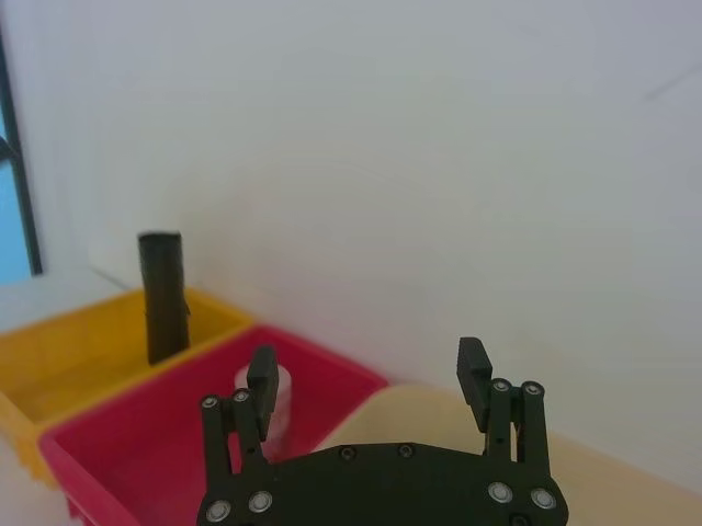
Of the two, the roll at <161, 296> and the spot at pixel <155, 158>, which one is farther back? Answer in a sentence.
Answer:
Between the roll at <161, 296> and the spot at pixel <155, 158>, the greater distance from the camera belongs to the spot at pixel <155, 158>.
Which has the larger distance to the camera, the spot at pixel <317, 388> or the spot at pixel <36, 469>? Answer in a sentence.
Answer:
Between the spot at pixel <317, 388> and the spot at pixel <36, 469>, the more distant from the lens is the spot at pixel <317, 388>.
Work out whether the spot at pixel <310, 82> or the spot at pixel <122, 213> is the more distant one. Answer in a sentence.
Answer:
Between the spot at pixel <310, 82> and the spot at pixel <122, 213>, the object deeper in the scene is the spot at pixel <122, 213>.
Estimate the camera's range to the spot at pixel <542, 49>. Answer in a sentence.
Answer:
From where the picture was taken, the spot at pixel <542, 49> is about 28.7 centimeters away.
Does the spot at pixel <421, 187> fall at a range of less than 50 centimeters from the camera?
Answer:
yes
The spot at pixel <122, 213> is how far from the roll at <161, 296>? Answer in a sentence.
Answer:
distance from the roll at <161, 296> to the spot at pixel <122, 213> is roughly 27.3 centimeters
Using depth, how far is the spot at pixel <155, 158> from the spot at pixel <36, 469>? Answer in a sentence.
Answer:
Measured in 3D, the distance from the spot at pixel <155, 158> to the spot at pixel <36, 469> is 38.4 centimeters.
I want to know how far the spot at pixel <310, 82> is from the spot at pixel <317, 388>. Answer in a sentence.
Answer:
The spot at pixel <310, 82> and the spot at pixel <317, 388> are 30.9 centimeters apart.
